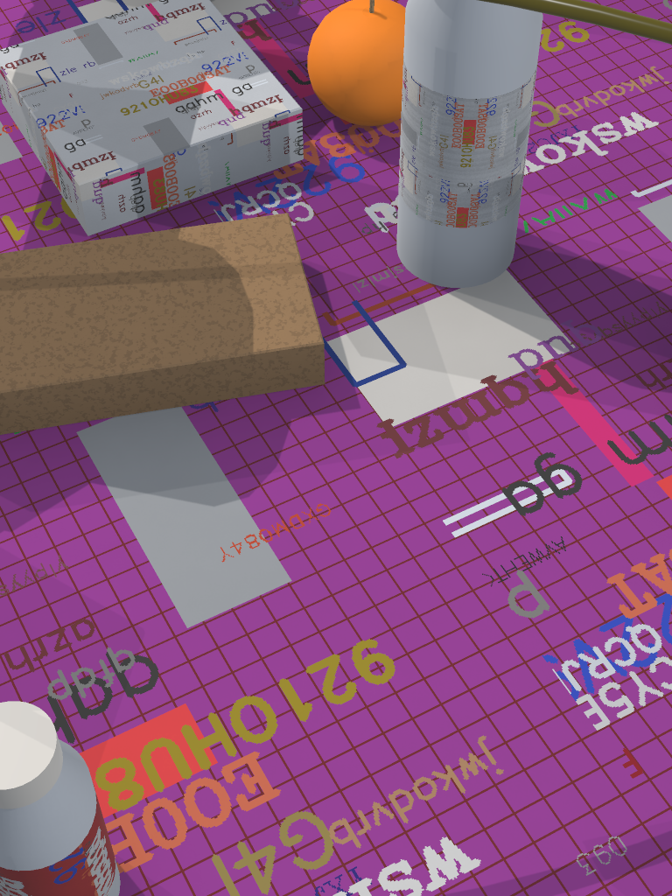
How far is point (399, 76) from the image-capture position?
29.99 inches

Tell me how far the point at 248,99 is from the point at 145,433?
0.206m

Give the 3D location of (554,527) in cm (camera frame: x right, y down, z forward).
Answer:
(9.5, 3.4, 63.2)

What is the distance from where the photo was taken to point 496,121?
2.124 feet

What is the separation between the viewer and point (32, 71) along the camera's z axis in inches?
30.70

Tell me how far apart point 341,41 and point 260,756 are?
1.266ft

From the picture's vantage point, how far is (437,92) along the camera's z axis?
63.8cm

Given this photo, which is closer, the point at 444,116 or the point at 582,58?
the point at 444,116

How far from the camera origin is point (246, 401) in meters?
0.678

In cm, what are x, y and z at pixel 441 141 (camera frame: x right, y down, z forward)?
(4.7, -13.8, 65.7)

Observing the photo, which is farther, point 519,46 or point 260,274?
point 260,274

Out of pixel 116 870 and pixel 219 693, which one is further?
pixel 219 693

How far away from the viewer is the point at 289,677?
585 mm

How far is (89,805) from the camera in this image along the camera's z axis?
469mm

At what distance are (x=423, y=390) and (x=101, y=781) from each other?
0.779 ft

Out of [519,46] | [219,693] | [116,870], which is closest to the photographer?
[116,870]

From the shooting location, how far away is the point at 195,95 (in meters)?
0.766

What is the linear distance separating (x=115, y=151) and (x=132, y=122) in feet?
0.079

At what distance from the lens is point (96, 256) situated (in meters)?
0.698

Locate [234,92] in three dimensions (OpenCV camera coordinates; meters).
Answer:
(-0.054, -0.187, 0.768)

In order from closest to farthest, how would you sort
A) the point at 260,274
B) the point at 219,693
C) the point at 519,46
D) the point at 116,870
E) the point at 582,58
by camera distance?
1. the point at 116,870
2. the point at 219,693
3. the point at 519,46
4. the point at 260,274
5. the point at 582,58

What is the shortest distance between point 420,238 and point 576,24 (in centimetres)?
23.8

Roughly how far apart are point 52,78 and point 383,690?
0.391 m
